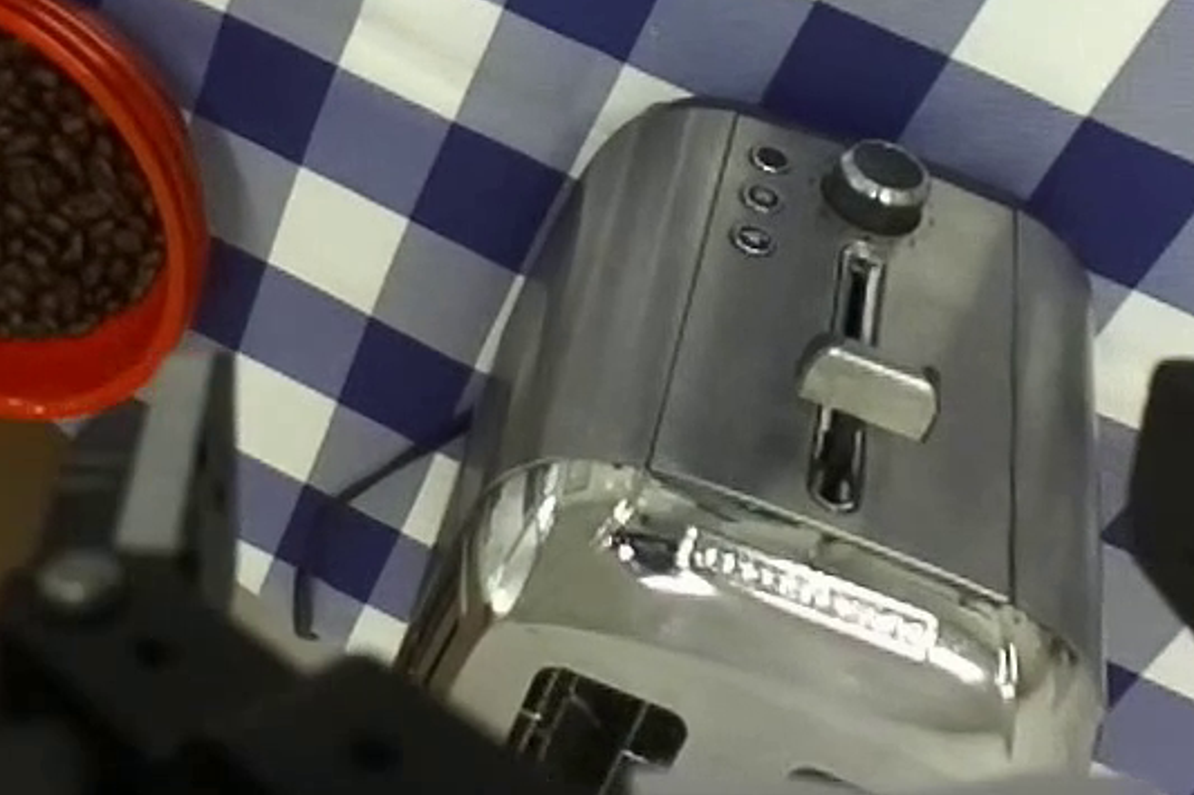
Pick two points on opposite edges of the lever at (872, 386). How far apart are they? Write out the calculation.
True size ≈ 3.0 cm
Opposite edges: (808, 362), (938, 412)
Apparent size = sqrt((938 - 808)^2 + (412 - 362)^2) = 139 px
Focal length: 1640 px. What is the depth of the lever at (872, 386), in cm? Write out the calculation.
Depth = focal length * true size / apparent size = 1640 * 3.0 / 139 = 35.4 cm
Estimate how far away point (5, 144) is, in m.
0.54
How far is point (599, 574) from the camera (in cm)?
36.6
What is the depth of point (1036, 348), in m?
0.42
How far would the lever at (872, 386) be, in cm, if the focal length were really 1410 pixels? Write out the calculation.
Depth = focal length * true size / apparent size = 1410 * 3.0 / 139 = 30.4 cm
